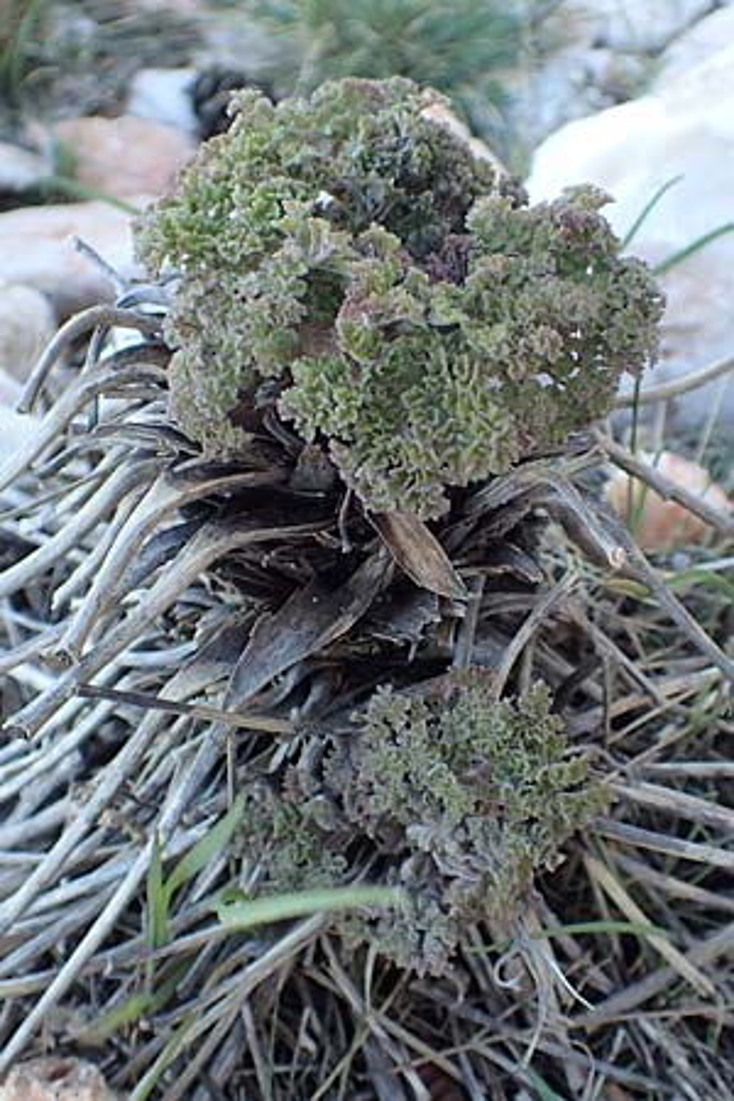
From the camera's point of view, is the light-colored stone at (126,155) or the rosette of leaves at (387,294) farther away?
The light-colored stone

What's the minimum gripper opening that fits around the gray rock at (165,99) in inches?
1 inch

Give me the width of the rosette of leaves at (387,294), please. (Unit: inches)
4 inches

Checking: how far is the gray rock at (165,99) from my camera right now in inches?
38 inches

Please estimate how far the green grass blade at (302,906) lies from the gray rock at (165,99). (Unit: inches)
23 inches

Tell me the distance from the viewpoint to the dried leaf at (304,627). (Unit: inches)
20 inches

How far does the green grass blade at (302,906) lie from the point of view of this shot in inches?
18 inches

